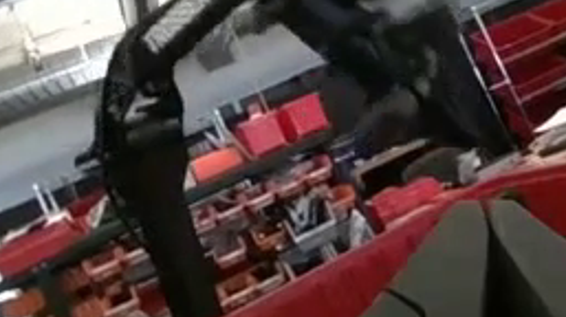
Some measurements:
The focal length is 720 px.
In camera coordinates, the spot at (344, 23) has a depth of 22 in.
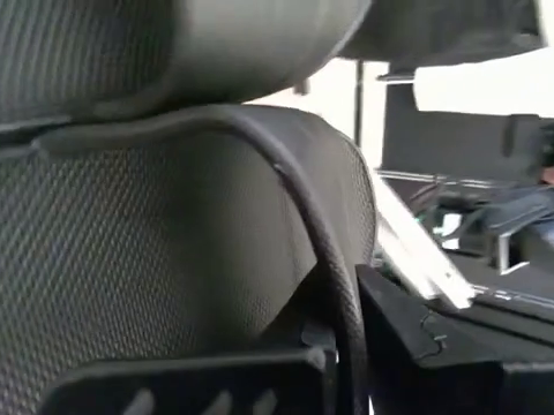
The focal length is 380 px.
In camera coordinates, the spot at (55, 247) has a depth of 4 in.
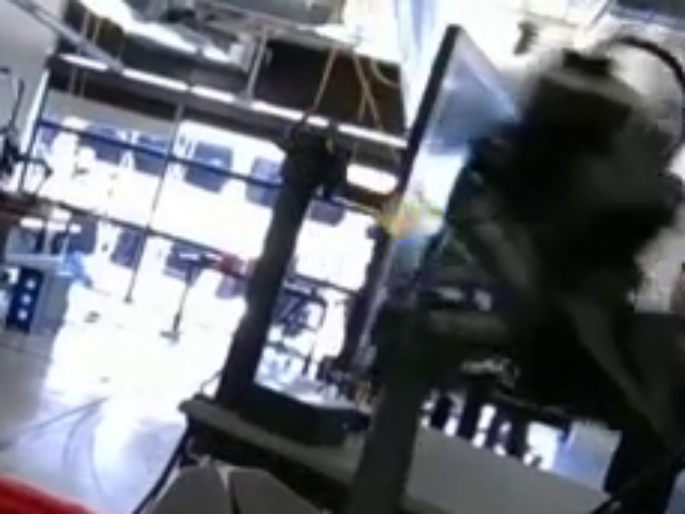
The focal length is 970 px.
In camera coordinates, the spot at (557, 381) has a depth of 20 in.
